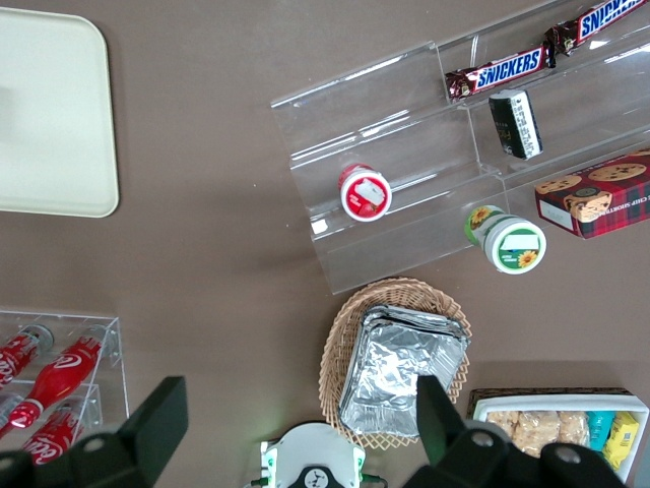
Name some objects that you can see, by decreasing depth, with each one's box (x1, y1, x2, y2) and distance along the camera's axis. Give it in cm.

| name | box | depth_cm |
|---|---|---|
| round wicker basket | [319, 278, 471, 450] | 62.1 |
| clear plastic tiered shelf | [272, 0, 650, 293] | 57.6 |
| foil-wrapped package | [339, 305, 470, 437] | 57.1 |
| chocolate bar | [445, 44, 555, 102] | 47.5 |
| white cylindrical container | [338, 164, 392, 222] | 41.7 |
| white cylindrical container | [465, 205, 546, 274] | 37.5 |

